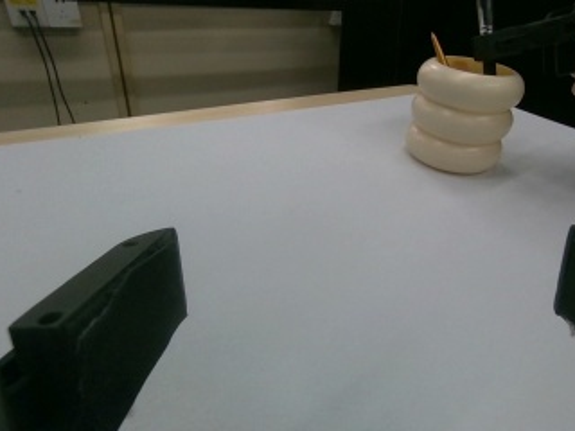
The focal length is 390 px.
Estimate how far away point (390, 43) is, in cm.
145.6
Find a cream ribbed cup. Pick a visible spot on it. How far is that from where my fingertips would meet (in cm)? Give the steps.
Where the fingertips would meet: pixel (363, 241), depth ≈ 11.4 cm
Cream ribbed cup: pixel (464, 101), depth ≈ 35.5 cm
Ahead = object depth - fingertip depth = 35.5 - 11.4 = 24.1 cm
Right of the fingertips ≈ 11.2 cm
Down from the fingertips ≈ -11.2 cm
Straight-line distance = sqrt(ahead^2 + right^2 + down^2) = sqrt(24.1^2 + 11.2^2 + (-11.2)^2) = 28.8 cm
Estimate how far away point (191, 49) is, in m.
1.45
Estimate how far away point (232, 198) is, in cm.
31.8
